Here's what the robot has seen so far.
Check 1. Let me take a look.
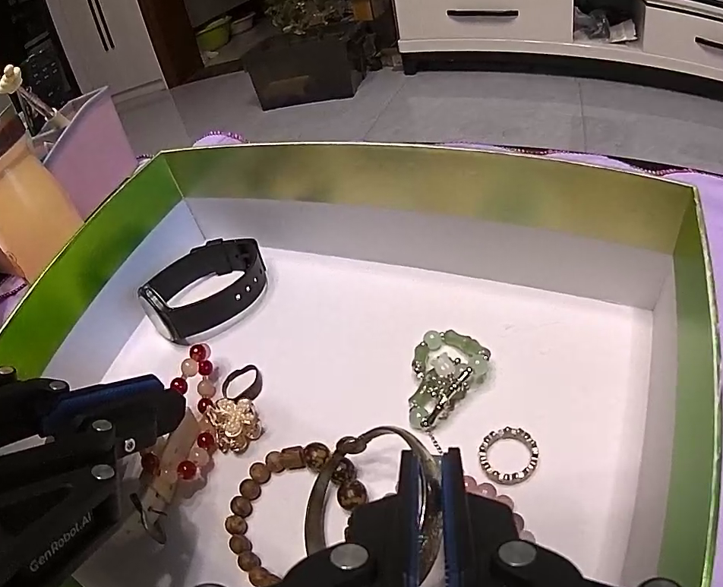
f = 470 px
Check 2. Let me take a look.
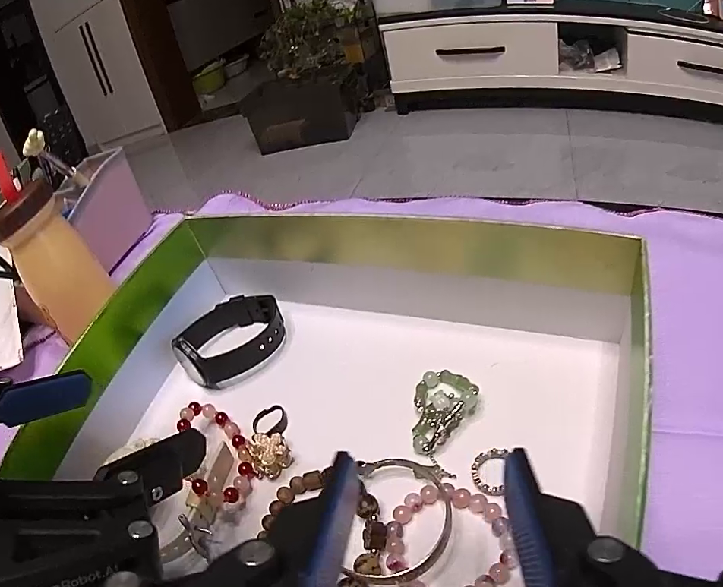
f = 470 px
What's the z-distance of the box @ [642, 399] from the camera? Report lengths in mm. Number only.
130
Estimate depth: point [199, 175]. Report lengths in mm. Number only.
1807
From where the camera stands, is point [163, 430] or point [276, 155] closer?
point [163, 430]
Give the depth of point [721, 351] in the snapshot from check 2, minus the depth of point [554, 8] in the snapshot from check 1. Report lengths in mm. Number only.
-1026
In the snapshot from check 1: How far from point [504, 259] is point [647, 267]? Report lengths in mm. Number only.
66
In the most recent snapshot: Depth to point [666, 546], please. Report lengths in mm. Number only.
145
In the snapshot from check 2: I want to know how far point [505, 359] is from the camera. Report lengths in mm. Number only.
239
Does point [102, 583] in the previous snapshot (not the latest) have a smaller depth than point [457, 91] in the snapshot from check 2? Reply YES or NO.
YES
